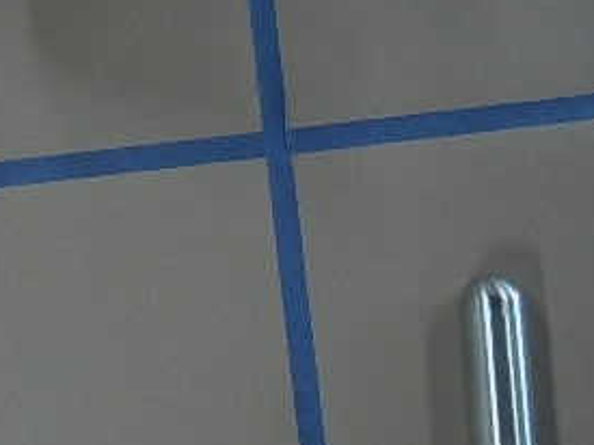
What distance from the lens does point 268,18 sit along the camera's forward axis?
0.381 metres

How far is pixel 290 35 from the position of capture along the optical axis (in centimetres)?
38.1

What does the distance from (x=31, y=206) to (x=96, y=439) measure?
9.1 cm

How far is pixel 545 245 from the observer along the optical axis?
15.12 inches

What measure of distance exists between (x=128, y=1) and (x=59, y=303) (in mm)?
117

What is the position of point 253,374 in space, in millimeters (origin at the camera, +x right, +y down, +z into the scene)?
(-16, 58, 381)

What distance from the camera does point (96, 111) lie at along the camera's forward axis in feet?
1.242

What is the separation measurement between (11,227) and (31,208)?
1.0 centimetres

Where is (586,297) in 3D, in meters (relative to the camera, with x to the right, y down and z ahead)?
(0.111, 0.028, 0.385)

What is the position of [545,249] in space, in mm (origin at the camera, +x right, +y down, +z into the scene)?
(95, 10, 384)

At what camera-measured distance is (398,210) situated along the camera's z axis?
382 mm

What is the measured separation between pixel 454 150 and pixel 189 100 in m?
0.103

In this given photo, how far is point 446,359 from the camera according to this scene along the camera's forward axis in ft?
1.256

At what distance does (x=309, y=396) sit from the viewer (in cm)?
38.1

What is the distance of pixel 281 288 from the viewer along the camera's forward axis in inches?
15.00

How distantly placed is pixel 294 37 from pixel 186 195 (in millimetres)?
73

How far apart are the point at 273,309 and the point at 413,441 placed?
73 millimetres

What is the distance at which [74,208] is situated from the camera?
37.8 cm
